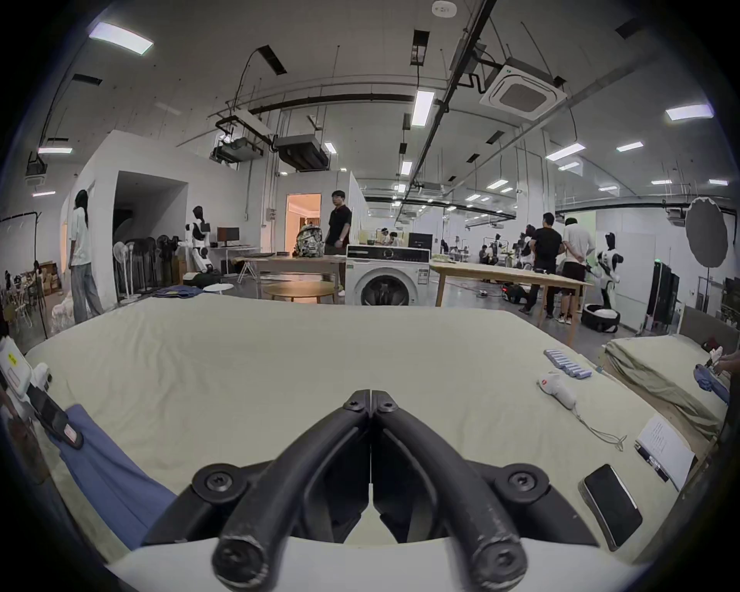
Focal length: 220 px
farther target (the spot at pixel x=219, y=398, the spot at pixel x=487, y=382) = The spot at pixel x=487, y=382.
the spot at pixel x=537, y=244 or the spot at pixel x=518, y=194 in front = The spot at pixel x=537, y=244.
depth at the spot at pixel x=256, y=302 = 1000 millimetres.
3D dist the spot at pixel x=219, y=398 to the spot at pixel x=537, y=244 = 3835 millimetres.
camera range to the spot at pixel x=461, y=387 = 431 millimetres.
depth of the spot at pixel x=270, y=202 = 5733 millimetres.
